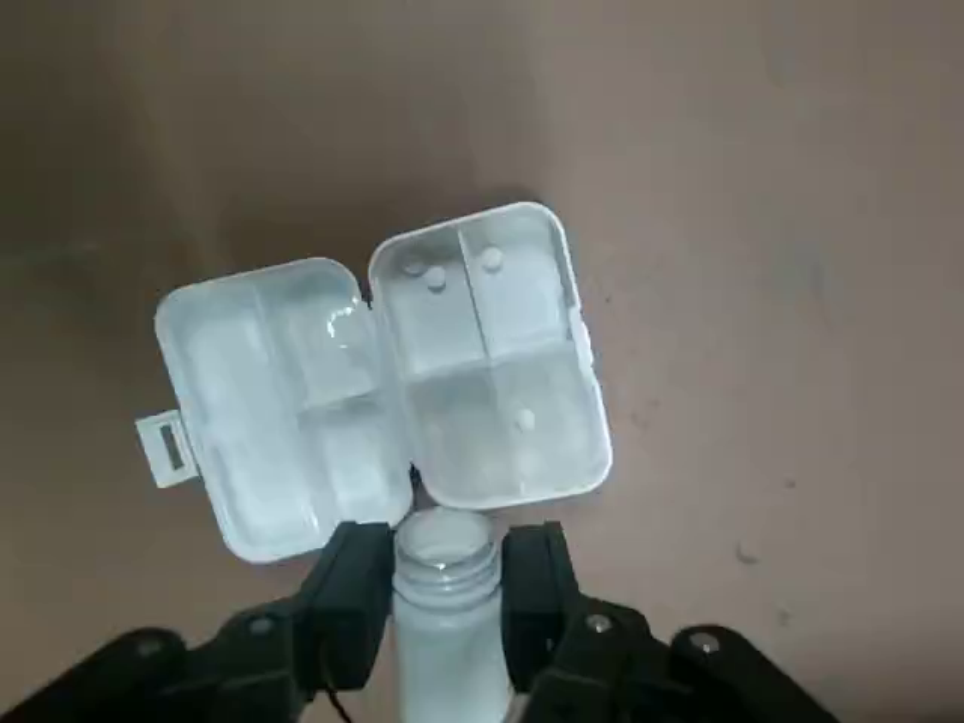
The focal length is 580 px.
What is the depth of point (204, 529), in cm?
25.3
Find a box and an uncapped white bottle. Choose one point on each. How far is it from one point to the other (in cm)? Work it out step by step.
Box: pixel (393, 375), depth ≈ 22.5 cm
Uncapped white bottle: pixel (443, 642), depth ≈ 13.3 cm
Offset across the image ≈ 6.5 cm
Depth offset = 22.5 − 13.3 = 9.2 cm
Straight-line distance = √(offset across the image² + depth offset²) = √(6.5² + 9.2²) = 11.3 cm
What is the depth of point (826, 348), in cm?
23.4
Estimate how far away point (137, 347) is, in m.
0.24
